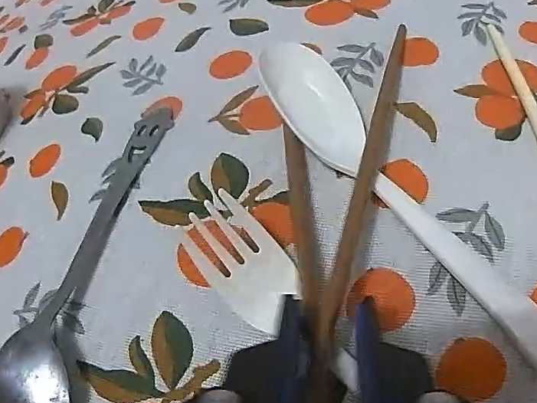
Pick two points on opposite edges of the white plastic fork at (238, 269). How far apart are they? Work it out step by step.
True size ≈ 2.6 cm
Endpoints: (216, 290), (272, 237)
Apparent size = √((272 − 216)² + (290 − 237)²) = 77 px
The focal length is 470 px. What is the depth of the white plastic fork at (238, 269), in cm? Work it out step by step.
Distance from the camera = focal length × true size / apparent size = 470 × 2.6 / 77 = 15.9 cm
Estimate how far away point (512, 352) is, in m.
0.121
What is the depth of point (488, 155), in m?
0.162
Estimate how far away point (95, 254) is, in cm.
16.5
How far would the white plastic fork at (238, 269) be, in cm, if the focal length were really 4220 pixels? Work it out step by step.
Distance from the camera = focal length × true size / apparent size = 4220 × 2.6 / 77 = 142.5 cm
